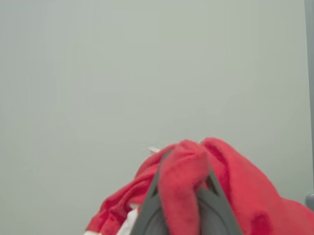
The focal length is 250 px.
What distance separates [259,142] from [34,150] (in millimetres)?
585

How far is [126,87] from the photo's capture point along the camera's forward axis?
0.618 metres

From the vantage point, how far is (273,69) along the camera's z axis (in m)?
0.576

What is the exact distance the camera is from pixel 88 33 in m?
0.596

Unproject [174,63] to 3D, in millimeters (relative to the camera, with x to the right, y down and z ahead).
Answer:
(43, -126, 595)

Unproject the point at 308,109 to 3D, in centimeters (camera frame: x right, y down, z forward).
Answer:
(38.3, -2.3, 58.7)

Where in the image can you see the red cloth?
[179,183]

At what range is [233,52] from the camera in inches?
22.71

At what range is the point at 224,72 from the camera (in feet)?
1.931

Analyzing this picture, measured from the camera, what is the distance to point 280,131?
0.607 meters

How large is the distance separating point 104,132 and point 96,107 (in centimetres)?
6.4

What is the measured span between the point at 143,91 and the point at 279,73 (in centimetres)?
33.1

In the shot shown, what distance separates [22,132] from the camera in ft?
2.184

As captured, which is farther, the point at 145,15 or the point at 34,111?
the point at 34,111

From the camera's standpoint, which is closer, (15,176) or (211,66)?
(211,66)

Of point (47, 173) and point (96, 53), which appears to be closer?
point (96, 53)

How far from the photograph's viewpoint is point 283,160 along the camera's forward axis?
2.043 feet

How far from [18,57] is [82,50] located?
14.9 centimetres
